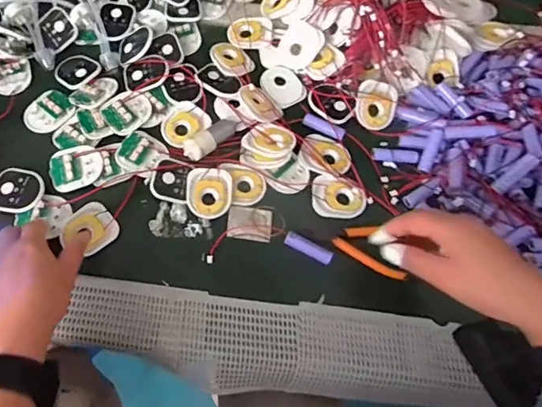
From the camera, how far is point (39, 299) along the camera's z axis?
1.182 ft

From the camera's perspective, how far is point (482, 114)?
23.06 inches

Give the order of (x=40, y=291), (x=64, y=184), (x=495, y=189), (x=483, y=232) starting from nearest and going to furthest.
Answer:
(x=40, y=291)
(x=483, y=232)
(x=64, y=184)
(x=495, y=189)

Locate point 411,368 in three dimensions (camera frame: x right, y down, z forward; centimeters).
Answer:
(12.7, 15.2, 48.7)

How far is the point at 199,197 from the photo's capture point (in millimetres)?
508

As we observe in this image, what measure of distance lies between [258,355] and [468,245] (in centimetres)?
21.3

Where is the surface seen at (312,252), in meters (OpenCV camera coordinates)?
(0.040, 0.049, 0.504)

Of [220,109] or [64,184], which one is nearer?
[64,184]

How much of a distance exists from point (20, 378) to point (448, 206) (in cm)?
44.9

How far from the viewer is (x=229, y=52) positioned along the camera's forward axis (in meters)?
0.591

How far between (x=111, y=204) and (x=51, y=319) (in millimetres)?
159

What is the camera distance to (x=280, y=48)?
23.54 inches

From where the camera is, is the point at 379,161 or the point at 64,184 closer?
the point at 64,184

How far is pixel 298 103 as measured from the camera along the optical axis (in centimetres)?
58.7

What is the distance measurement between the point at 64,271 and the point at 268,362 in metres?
0.212

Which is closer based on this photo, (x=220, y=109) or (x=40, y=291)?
(x=40, y=291)

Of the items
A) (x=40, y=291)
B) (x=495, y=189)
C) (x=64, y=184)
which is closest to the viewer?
(x=40, y=291)

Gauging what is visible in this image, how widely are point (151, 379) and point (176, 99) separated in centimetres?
77.2

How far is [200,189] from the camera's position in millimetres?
509

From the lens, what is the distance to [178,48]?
0.580 meters

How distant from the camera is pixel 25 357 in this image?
334 millimetres

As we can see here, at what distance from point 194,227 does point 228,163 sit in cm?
8.2

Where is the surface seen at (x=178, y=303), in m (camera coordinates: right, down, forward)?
(-0.093, 0.098, 0.468)
